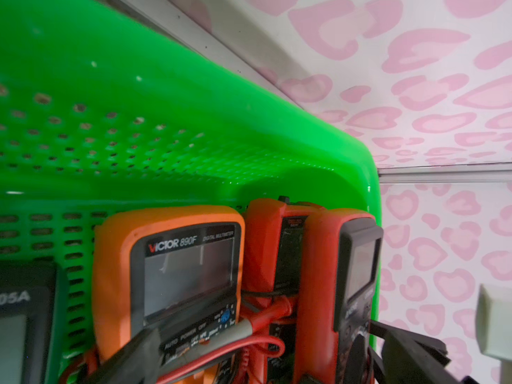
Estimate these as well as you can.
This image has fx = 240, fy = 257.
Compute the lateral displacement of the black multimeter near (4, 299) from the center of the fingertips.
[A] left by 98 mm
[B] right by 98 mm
[A] left by 98 mm
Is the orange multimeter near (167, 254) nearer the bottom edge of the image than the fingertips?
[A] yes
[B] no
[B] no
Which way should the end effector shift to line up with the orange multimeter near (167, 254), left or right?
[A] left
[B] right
[A] left
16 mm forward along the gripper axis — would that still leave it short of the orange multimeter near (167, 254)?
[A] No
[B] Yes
[B] Yes
